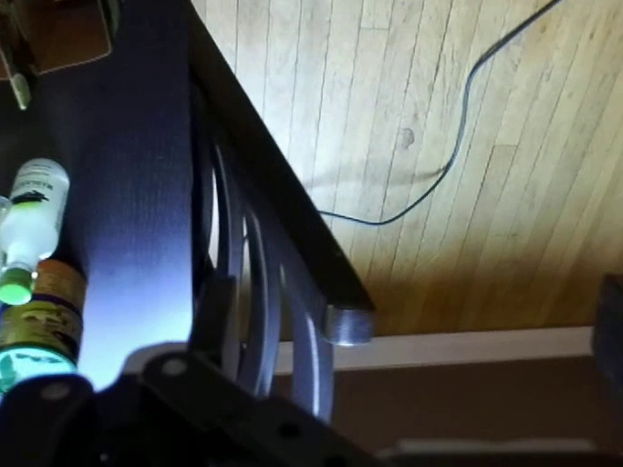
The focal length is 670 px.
### Now find how far the box near (72,36) is from the spot at pixel (253,216).
18.9 cm

### Now find how far the spot at pixel (382,216) is from the spot at pixel (404,340).
48.4 cm

### Now find how far the spot at pixel (150,267) is from the spot at pixel (66,130).
19.3 cm

### Now find how far the spot at pixel (599,36) is from the spot at pixel (474,81).
30.0 cm

